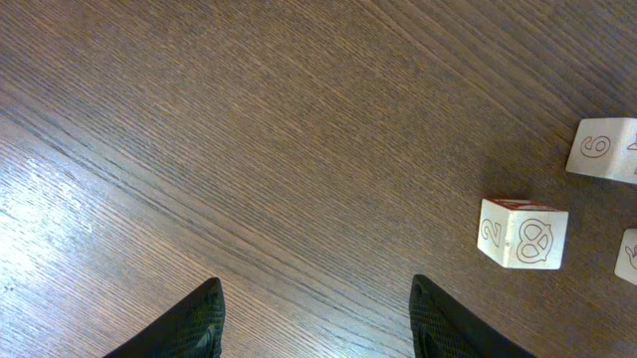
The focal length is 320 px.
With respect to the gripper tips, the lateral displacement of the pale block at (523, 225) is 10.2 cm to the right.
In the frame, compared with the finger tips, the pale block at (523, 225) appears higher.
